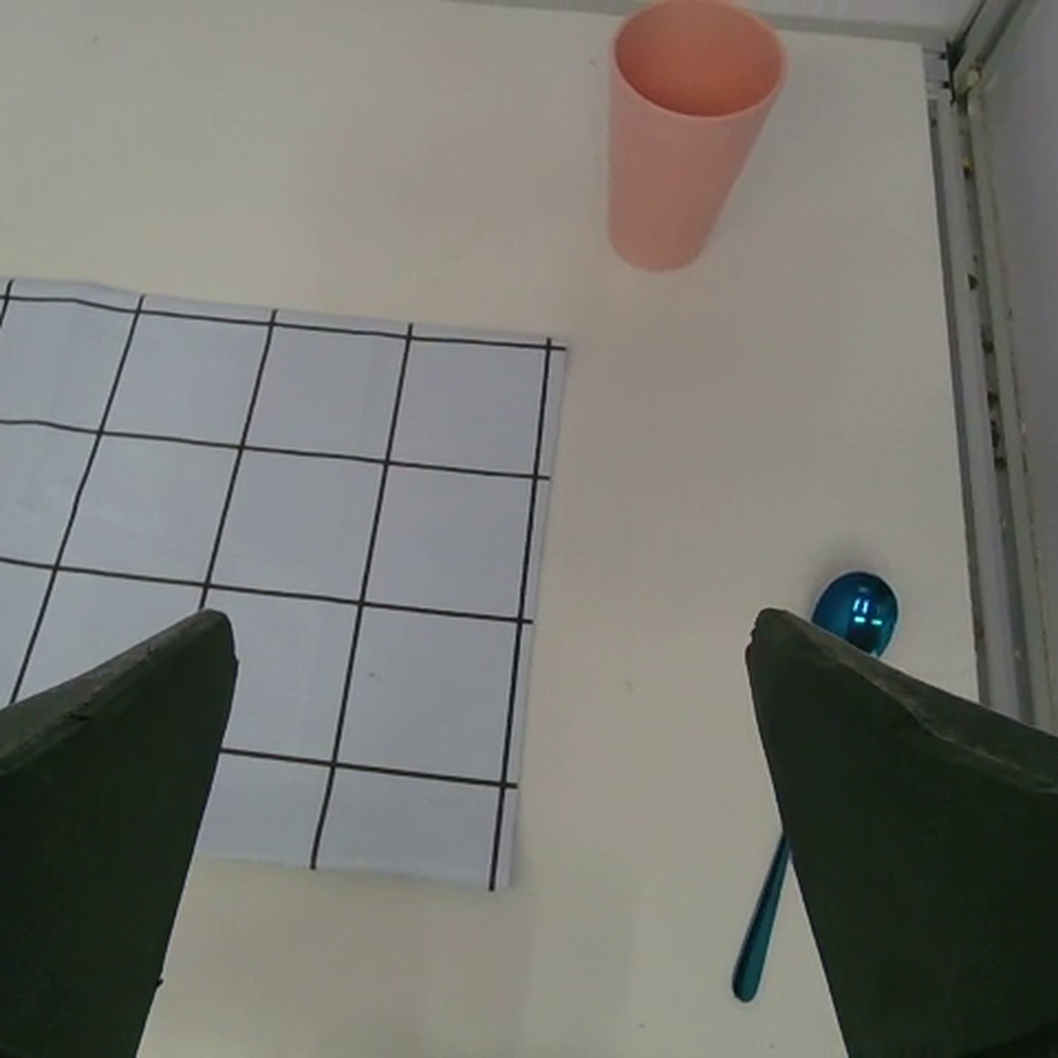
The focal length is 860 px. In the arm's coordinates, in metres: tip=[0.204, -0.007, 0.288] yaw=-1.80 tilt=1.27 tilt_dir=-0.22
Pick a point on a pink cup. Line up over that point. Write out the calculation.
Pink cup: pixel (697, 65)
Where the gripper would land: (515, 780)
Error right in the picture ≈ 0.104 m
Error up in the picture ≈ 0.363 m
Picture right, in the arm's axes = (cos(yaw), sin(yaw)) = (cos(-1.80), sin(-1.80)) = (-0.227, -0.974)
Picture up, in the arm's axes = (-sin(yaw), cos(yaw)) = (0.974, -0.227)
Move = error right × picture right + error up × picture up = 0.104 × (-0.227, -0.974) + 0.363 × (0.974, -0.227) = (0.330, -0.184) m
Goal = tip + move = (0.204, -0.007) + (0.330, -0.184) = (0.534, -0.191) m
Length of the move = √(0.330² + (-0.184)²) = 0.378 m
Lined up already (within 0.02 m)? 0.378 ≥ 0.02, so no
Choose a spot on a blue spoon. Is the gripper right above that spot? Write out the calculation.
Blue spoon: pixel (858, 607)
Where the gripper would land: (515, 780)
Error right in the picture ≈ 0.170 m
Error up in the picture ≈ 0.079 m
Picture right, in the arm's axes = (cos(yaw), sin(yaw)) = (cos(-1.80), sin(-1.80)) = (-0.227, -0.974)
Picture up, in the arm's axes = (-sin(yaw), cos(yaw)) = (0.974, -0.227)
Move = error right × picture right + error up × picture up = 0.170 × (-0.227, -0.974) + 0.079 × (0.974, -0.227) = (0.038, -0.184) m
Goal = tip + move = (0.204, -0.007) + (0.038, -0.184) = (0.242, -0.191) m
Length of the move = √(0.038² + (-0.184)²) = 0.188 m
Lined up (within 0.02 m)? 0.188 ≥ 0.02, so no
